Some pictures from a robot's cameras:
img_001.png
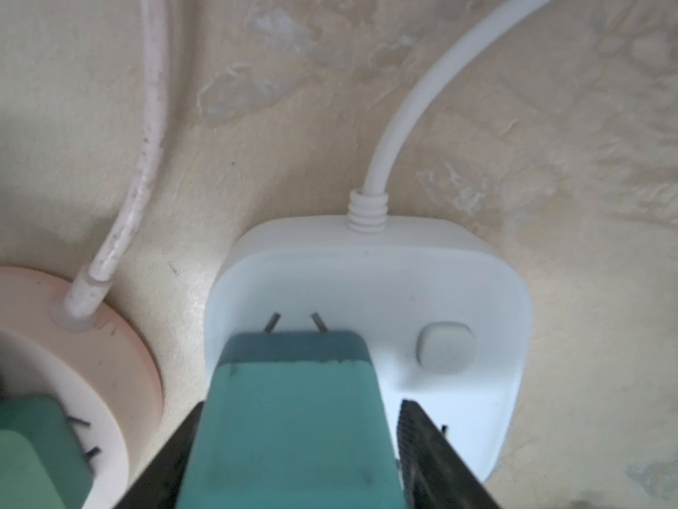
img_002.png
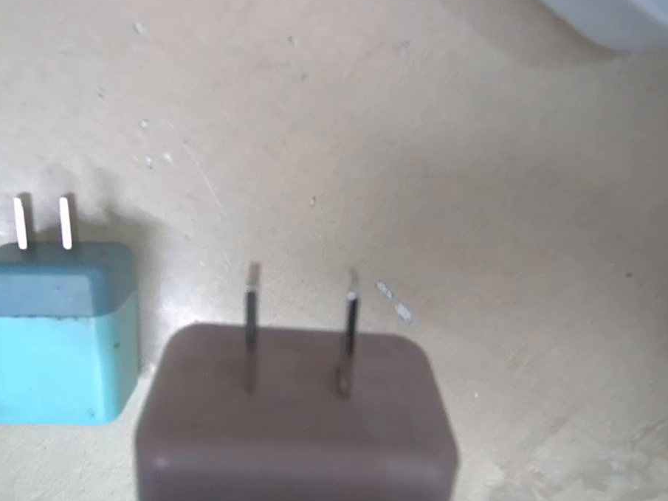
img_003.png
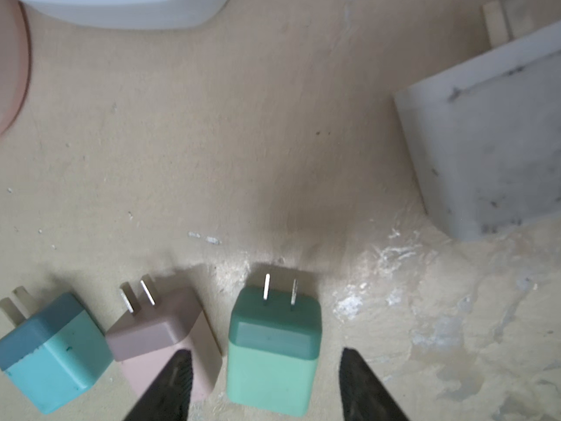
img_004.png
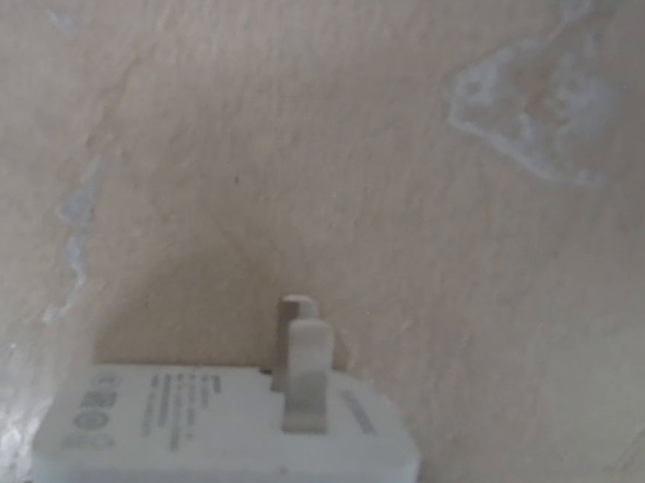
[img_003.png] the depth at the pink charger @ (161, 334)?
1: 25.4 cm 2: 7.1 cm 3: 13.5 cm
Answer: 3
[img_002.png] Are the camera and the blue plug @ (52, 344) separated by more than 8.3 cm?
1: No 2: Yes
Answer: 2
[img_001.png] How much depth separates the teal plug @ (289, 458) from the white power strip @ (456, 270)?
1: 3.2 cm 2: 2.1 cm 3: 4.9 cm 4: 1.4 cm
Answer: 1
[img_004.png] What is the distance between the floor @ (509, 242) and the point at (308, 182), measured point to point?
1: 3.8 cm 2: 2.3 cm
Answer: 1
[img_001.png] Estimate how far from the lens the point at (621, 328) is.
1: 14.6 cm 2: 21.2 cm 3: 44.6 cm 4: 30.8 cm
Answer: 1
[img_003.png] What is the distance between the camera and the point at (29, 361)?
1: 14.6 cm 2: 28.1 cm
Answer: 1
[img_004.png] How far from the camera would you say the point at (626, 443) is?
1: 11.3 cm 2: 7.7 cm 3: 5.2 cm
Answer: 1
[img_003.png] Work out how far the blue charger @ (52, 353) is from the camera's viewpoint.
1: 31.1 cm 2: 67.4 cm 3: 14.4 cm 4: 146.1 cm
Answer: 3
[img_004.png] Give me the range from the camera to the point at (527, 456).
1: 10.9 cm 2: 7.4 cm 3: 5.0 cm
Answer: 1
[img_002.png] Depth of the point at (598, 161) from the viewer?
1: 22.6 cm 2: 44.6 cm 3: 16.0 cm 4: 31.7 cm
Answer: 3
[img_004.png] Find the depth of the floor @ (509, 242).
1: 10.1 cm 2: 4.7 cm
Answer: 1
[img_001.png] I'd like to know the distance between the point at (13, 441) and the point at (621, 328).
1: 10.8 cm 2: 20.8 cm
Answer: 2
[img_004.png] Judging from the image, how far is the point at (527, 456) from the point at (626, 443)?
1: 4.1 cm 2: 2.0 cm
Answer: 2
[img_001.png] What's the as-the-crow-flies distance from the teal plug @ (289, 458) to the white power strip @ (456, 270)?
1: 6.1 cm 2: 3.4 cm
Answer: 1
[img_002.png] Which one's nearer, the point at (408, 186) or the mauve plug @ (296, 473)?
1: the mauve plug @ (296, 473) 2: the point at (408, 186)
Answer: 1
